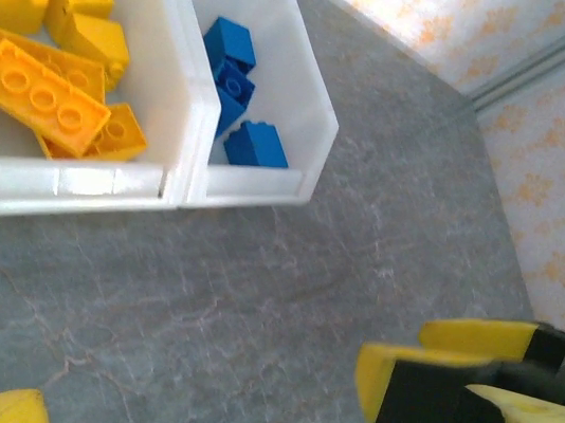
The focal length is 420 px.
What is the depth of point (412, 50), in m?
0.653
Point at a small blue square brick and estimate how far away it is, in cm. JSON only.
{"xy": [253, 145], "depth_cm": 31.5}
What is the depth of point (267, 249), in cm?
33.8
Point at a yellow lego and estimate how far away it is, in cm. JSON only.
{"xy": [16, 81], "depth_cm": 21.9}
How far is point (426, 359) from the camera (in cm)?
17.3
